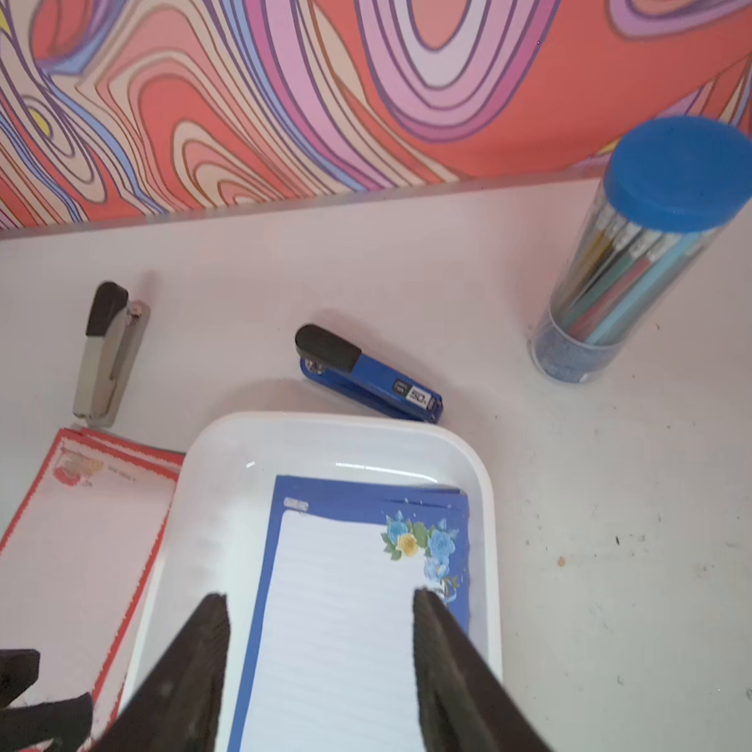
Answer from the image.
With the gripper at the image centre, which of its sides is less likely to bump the grey stapler at (109, 351), left or right? right
Taking x to grow rightward, would the offset dx = x_object - x_centre for the grey stapler at (109, 351) be positive or negative? negative
